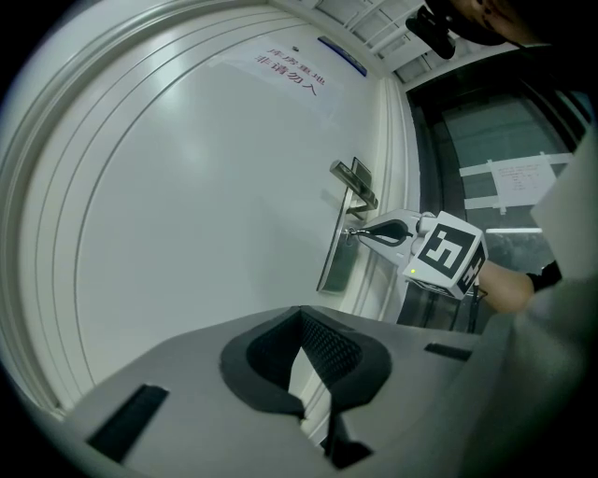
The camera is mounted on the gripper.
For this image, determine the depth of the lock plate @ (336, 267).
Looks like 28.1 centimeters.
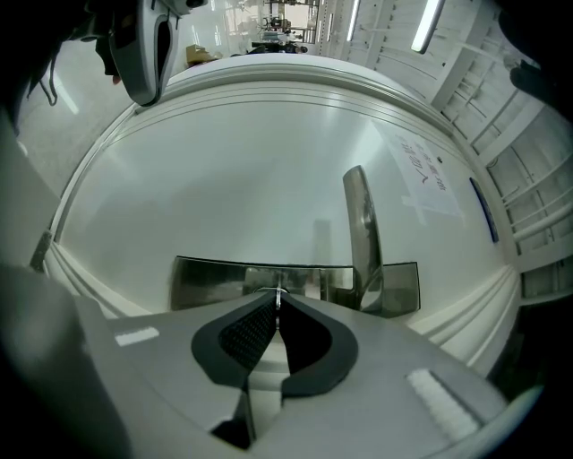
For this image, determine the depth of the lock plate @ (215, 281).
Looks like 13.1 centimeters.
